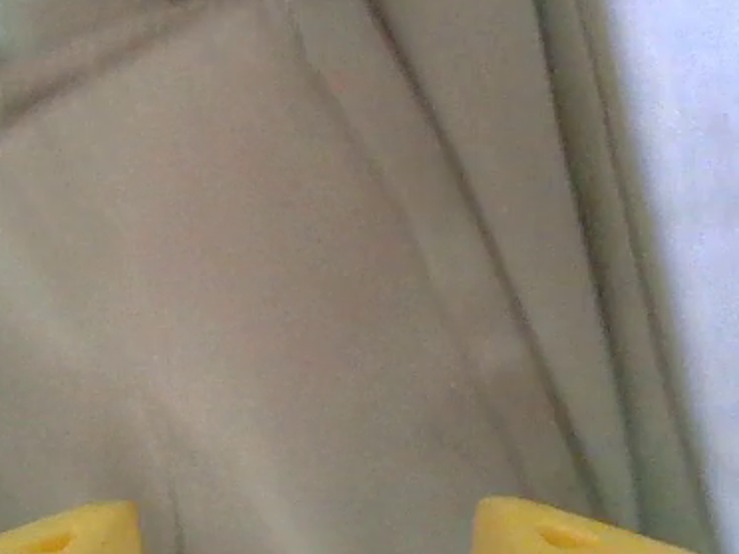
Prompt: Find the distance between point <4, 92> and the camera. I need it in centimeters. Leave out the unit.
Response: 16.4

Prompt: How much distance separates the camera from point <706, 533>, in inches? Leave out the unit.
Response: 5.5

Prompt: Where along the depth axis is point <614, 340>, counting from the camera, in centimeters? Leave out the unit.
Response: 14.2

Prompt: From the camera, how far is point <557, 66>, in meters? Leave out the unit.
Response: 0.142

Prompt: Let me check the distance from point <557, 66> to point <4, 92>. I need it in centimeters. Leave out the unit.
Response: 11.6

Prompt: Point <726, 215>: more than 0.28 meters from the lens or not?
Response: No.

